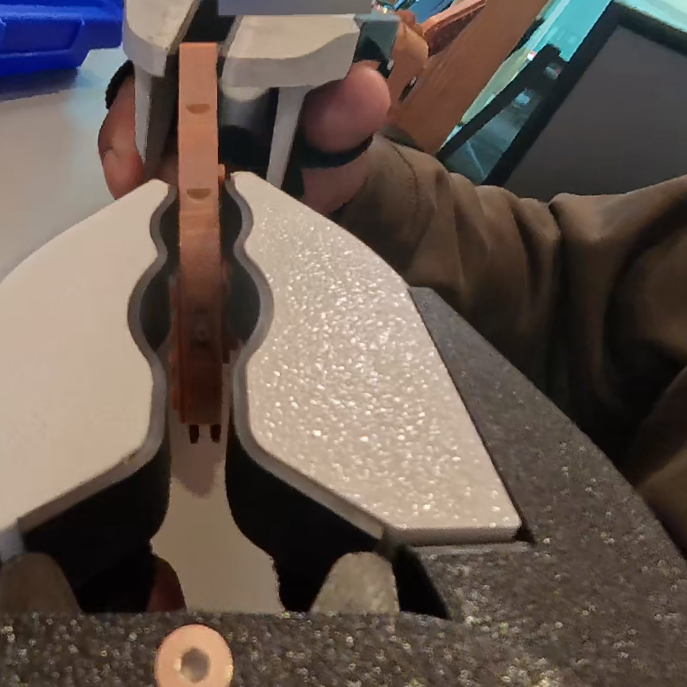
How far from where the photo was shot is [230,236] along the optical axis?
119mm

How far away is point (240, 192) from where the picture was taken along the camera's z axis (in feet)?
0.375

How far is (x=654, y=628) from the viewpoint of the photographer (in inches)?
2.70

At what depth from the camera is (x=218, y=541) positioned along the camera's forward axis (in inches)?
8.30

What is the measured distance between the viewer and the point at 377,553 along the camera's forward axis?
0.069 meters

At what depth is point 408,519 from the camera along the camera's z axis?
7.2 centimetres

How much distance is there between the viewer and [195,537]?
207 millimetres

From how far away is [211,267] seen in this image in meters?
0.119
